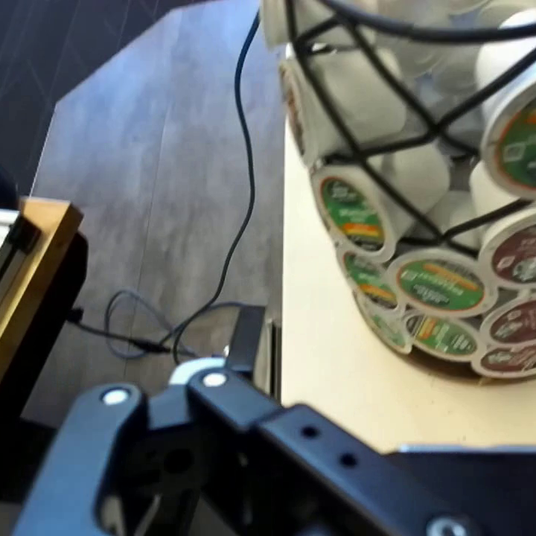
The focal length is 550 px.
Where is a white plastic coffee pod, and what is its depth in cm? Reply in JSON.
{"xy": [434, 276], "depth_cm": 24.3}
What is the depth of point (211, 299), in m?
1.48
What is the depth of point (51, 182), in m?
1.86
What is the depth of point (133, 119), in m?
1.91
